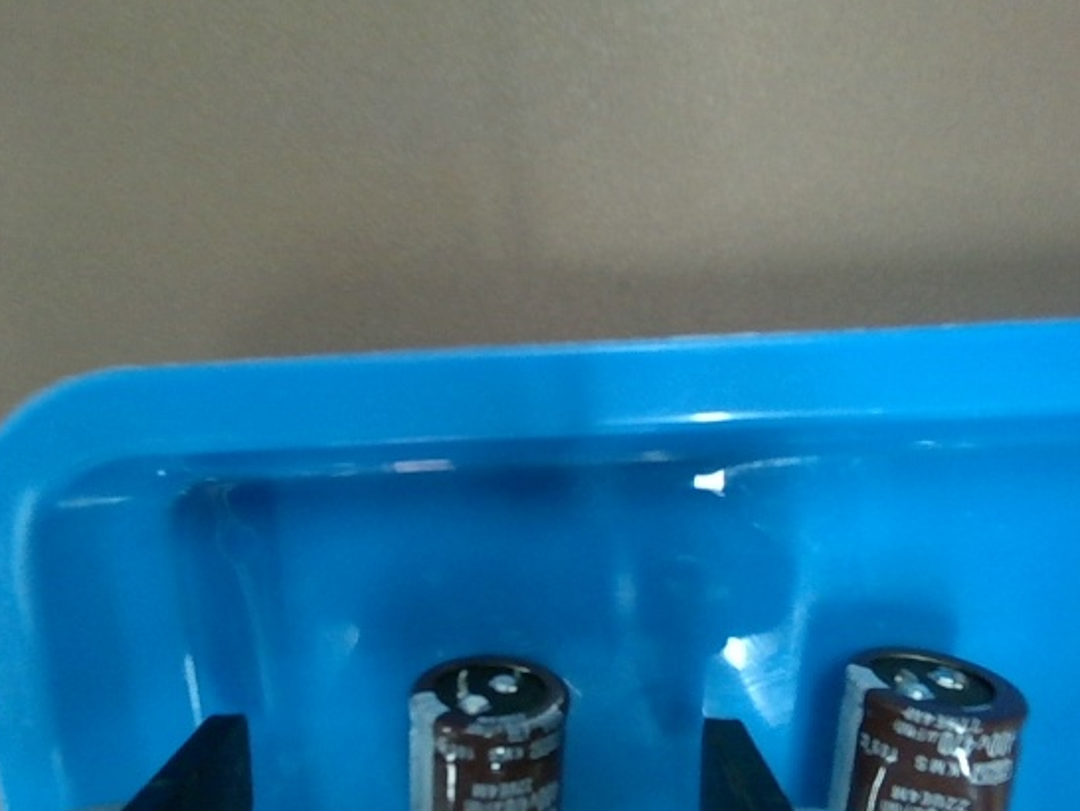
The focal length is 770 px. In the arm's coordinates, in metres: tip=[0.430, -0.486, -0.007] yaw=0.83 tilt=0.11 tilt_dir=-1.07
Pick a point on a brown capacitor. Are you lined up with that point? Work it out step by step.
Brown capacitor: at (487, 794)
Spot straight below the gripper: (474, 765)
Error right in the picture ≈ 0.005 m
Error up in the picture ≈ 0.012 m, ignoring height (the point only appears below the landing spot because of the viewpoint)
Picture right, in the arm's axes = (cos(yaw), sin(yaw)) = (cos(0.83), sin(0.83)) = (0.675, 0.738)
Picture up, in the arm's axes = (-sin(yaw), cos(yaw)) = (-0.738, 0.675)
Move = error right × picture right + error up × picture up = 0.005 × (0.675, 0.738) + 0.012 × (-0.738, 0.675) = (-0.005, 0.012) m
Target = tip + move = (0.430, -0.486) + (-0.005, 0.012) = (0.425, -0.474) m
Distance to move = √((-0.005)² + 0.012²) = 0.013 m
Lined up (within 0.02 m)? 0.013 < 0.02, so yes
